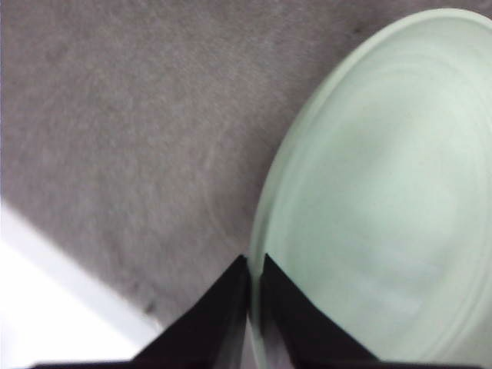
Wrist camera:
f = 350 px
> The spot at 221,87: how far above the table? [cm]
Roughly 0.0 cm
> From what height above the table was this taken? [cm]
Roughly 23.7 cm
